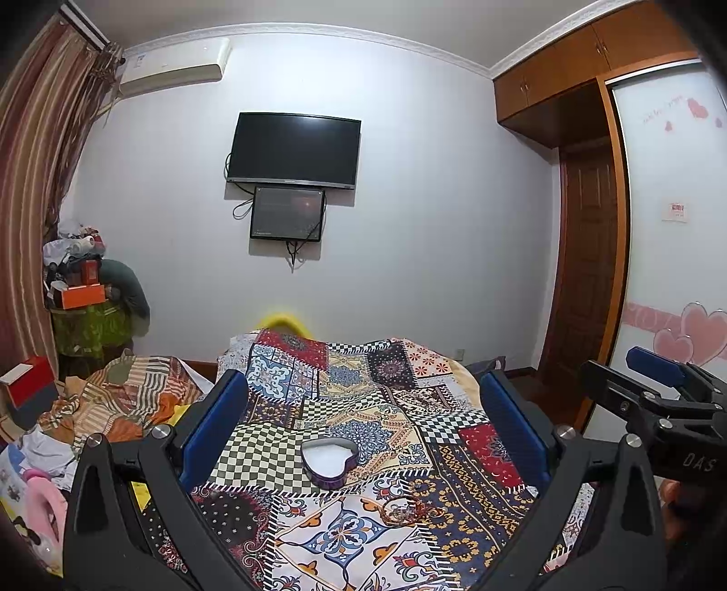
which is nearer, the spot at pixel (452, 145) or the spot at pixel (182, 155) Answer: Of the two, the spot at pixel (452, 145) and the spot at pixel (182, 155), the one nearest the camera is the spot at pixel (182, 155).
How far back from the lens is the spot at pixel (273, 312)? (Unit: meters) Answer: The range from the camera to the spot at pixel (273, 312) is 1.59 meters.
Which has the larger distance to the camera, the spot at pixel (411, 354) or the spot at pixel (278, 192)? Answer: Measured from the camera, the farther of the spot at pixel (411, 354) and the spot at pixel (278, 192) is the spot at pixel (278, 192).
Give the depth of the spot at pixel (226, 124) relative to the camera. (Unit: meters) Answer: Seen from the camera, the spot at pixel (226, 124) lies at a depth of 1.32 meters.
the depth at the spot at pixel (385, 131)? (Unit: meters) Answer: The estimated depth of the spot at pixel (385, 131) from the camera is 1.54 meters.
